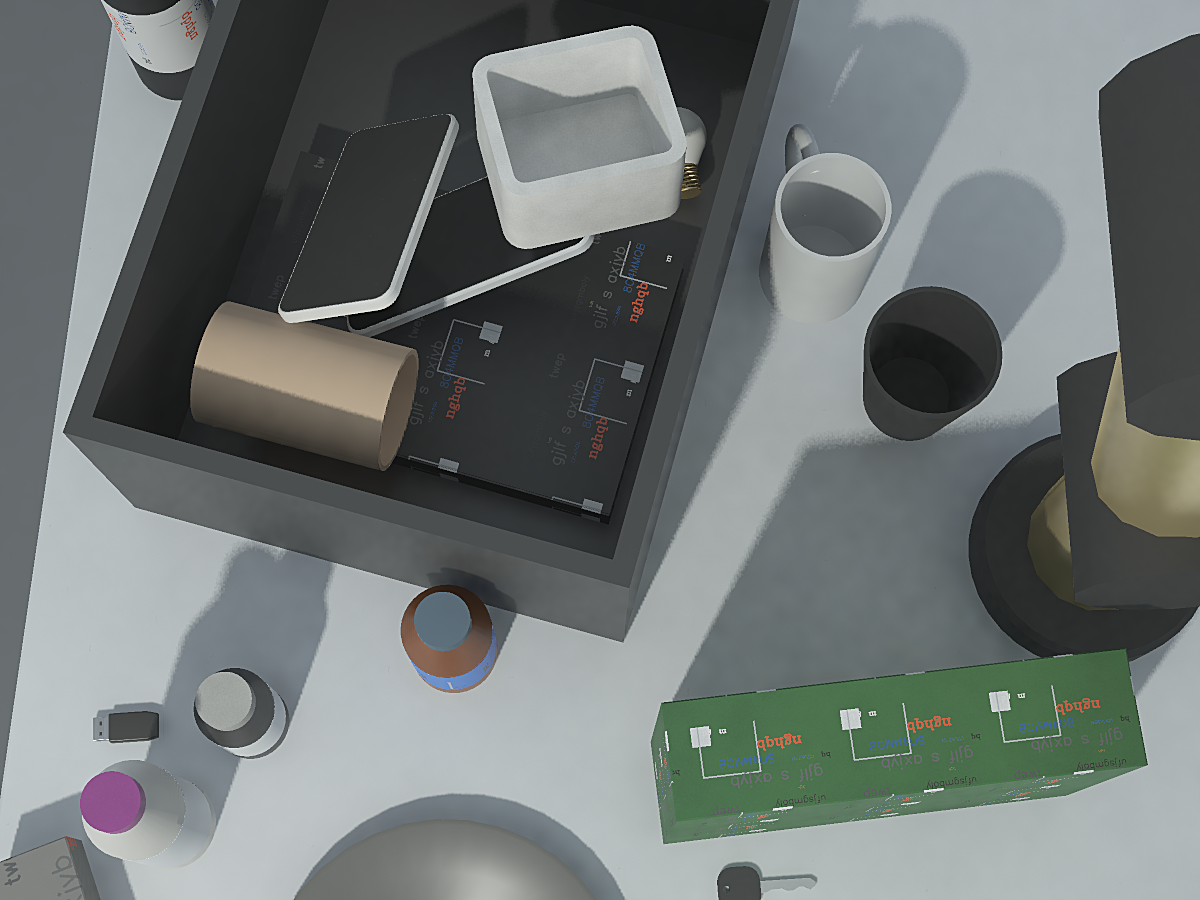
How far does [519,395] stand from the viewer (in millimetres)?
1180

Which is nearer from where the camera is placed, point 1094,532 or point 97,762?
point 1094,532

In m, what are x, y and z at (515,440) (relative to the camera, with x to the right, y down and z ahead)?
(-0.049, -0.006, 1.173)

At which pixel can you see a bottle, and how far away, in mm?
(147,815), 1014 mm

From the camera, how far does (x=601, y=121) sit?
114.4cm

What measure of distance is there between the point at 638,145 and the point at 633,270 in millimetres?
90

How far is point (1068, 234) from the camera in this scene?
4.055 feet

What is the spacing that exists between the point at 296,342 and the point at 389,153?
139 mm

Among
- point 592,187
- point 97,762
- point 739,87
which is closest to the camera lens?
point 592,187

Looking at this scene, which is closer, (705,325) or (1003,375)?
(705,325)

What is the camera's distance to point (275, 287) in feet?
3.922

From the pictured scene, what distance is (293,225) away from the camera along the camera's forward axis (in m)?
1.206

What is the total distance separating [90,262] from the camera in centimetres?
122.7

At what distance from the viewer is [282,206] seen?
3.965 ft

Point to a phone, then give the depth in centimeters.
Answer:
(369, 220), 111.3 centimeters

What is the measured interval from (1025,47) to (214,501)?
58.3 centimetres

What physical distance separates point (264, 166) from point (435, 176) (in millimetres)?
155

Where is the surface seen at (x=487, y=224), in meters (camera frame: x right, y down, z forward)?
(-0.065, -0.130, 1.154)

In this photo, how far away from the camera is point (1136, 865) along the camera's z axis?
1139 millimetres
